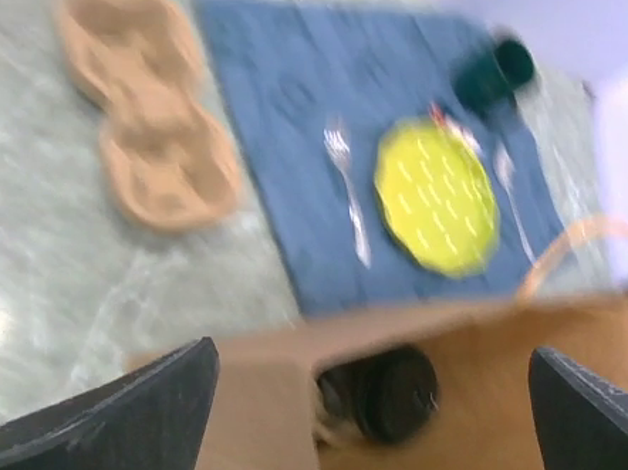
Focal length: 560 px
A snug case is made for the yellow plate at pixel (434, 198) and another for the dark green mug at pixel (495, 73). Which case should the gripper reach for to store the yellow plate at pixel (434, 198), the bigger box or the smaller box?
the bigger box
If the length of the yellow plate at pixel (434, 198) is found by multiplying the length of the dark green mug at pixel (495, 73) by some factor, would a factor smaller than 1 be wrong?
yes
In the camera view, does sliding the dark green mug at pixel (495, 73) toward the fork at pixel (338, 155) mean moving it right or left?
left
In this photo, which edge of the dark green mug at pixel (495, 73) faces toward the fork at pixel (338, 155): left or right?
left
